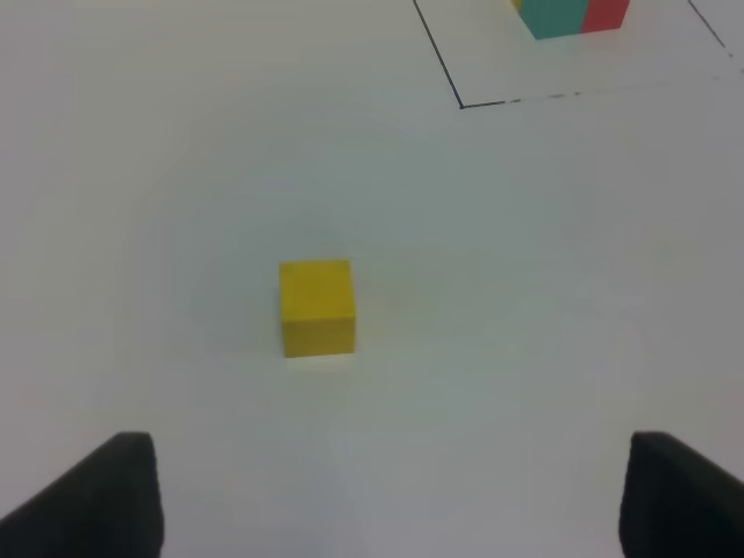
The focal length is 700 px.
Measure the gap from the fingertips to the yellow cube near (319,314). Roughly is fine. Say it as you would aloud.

Two hundred fifty-five millimetres

